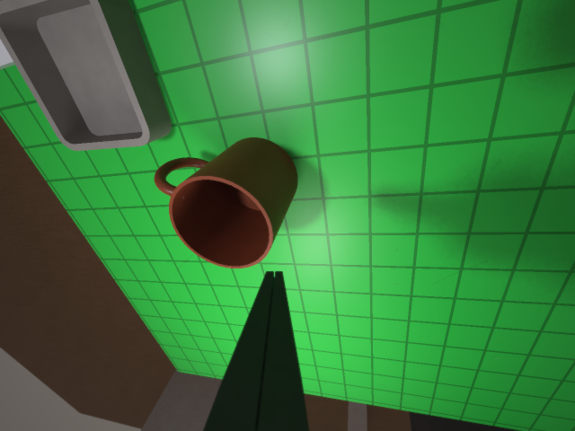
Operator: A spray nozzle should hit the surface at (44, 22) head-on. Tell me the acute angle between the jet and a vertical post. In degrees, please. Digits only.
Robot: 0
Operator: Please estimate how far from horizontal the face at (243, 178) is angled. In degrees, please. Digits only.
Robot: 90
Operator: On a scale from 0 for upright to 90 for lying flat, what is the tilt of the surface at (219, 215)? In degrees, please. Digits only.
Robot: 0
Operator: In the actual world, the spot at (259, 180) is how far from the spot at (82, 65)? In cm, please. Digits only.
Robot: 24.2
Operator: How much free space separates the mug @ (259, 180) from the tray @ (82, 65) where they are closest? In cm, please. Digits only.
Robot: 3.3
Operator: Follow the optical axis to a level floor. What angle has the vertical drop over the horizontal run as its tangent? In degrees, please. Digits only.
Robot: 55
